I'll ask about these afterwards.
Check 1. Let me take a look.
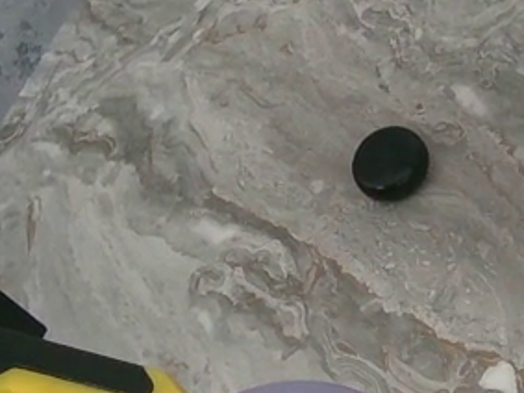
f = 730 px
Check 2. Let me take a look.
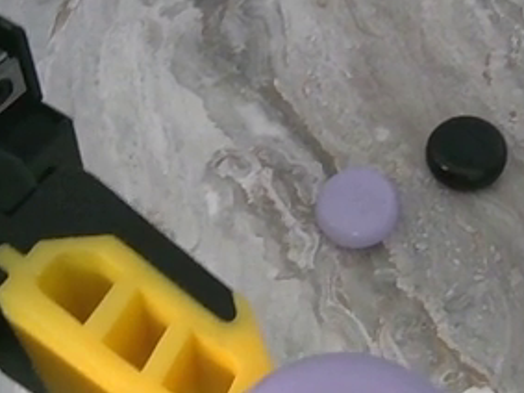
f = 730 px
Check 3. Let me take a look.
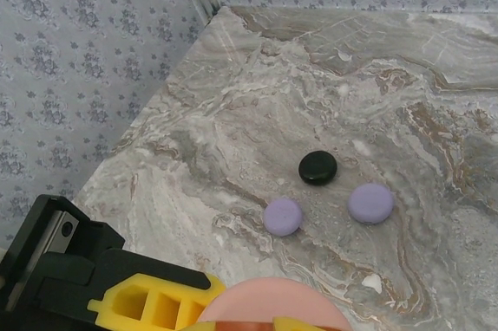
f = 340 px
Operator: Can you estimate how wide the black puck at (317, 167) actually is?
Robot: 48 mm
